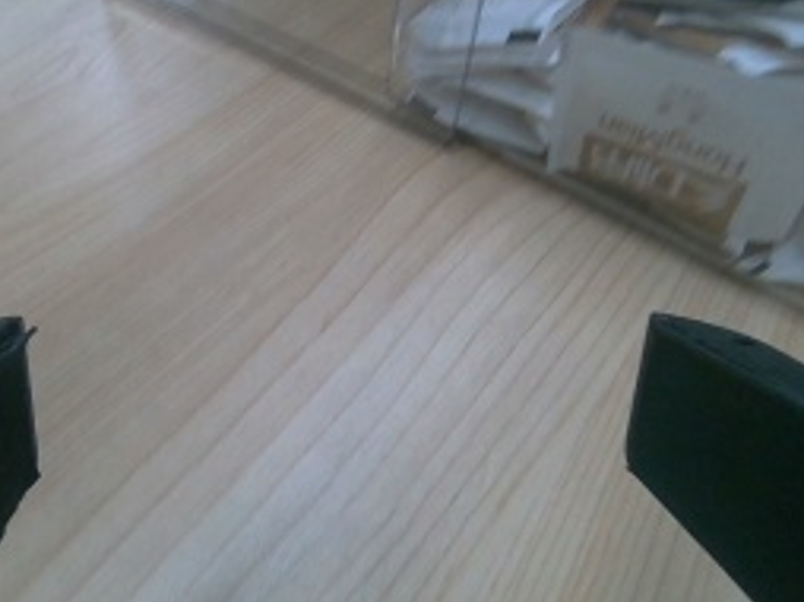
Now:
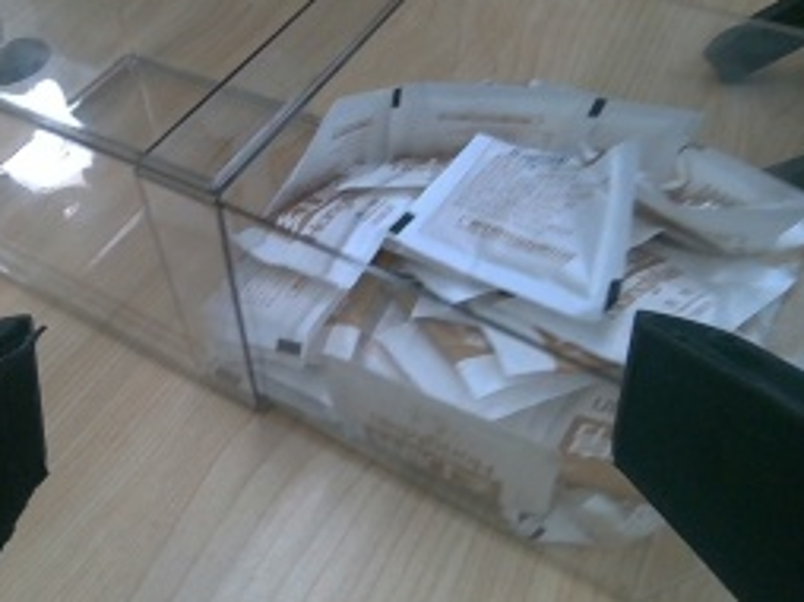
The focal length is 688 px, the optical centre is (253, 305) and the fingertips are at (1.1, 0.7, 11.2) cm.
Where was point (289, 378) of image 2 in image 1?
[504, 91]
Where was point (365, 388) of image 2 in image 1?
[612, 67]
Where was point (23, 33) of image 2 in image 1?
out of view
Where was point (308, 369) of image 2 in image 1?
[532, 75]
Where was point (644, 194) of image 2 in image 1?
out of view
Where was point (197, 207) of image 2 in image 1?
out of view
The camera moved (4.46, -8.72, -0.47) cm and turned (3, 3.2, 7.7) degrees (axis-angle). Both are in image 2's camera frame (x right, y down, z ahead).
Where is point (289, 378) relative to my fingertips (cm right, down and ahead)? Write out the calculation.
Same point in image 1: (504, 91)
Lens distortion: small
Corrected for the turn = (504, 91) rotated by (-3, -3.2, -7.7) degrees = (431, 105)
Parallax in y = 105 − 378 = -273 px
Pixels from centre = 105 − 305 = -200 px
Depth = (focal length × move down − pixels from centre × move ahead) / parallax = (688 × (-8.72) − (-200) × (-0.47)) / (-273) = (-5999.36 − 94) / (-273) = -6093.36 / (-273) = 22.3 cm
Right of the camera = (x − centre x) × depth / focal length = (289 − 253) × 22.3 / 688 = 1.2 cm
Down from the camera = (y − centre y) × depth / focal length = (378 − 305) × 22.3 / 688 = 2.4 cm
From the fingertips = (right, down, depth) − fingertips = (1.2, 2.4, 22.3) − (1.1, 0.7, 11.2) = (0.1, 1.7, 11.1) cm
Between the fingers? no
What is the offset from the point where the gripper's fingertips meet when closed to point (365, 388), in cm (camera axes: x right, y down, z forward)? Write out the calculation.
Same point in image 1: (612, 67)
Lens distortion: small
Corrected for the turn = (612, 67) rotated by (-3, -3.2, -7.7) degrees = (528, 71)
Parallax in y = 71 − 388 = -317 px
Pixels from centre = 71 − 305 = -234 px
Depth = (focal length × move down − pixels from centre × move ahead) / parallax = (688 × (-8.72) − (-234) × (-0.47)) / (-317) = (-5999.36 − 109.98) / (-317) = -6109.34 / (-317) = 19.3 cm
Right of the camera = (x − centre x) × depth / focal length = (365 − 253) × 19.3 / 688 = 3.1 cm
Down from the camera = (y − centre y) × depth / focal length = (388 − 305) × 19.3 / 688 = 2.3 cm
From the fingertips = (right, down, depth) − fingertips = (3.1, 2.3, 19.3) − (1.1, 0.7, 11.2) = (2.0, 1.6, 8.1) cm
Between the fingers? no
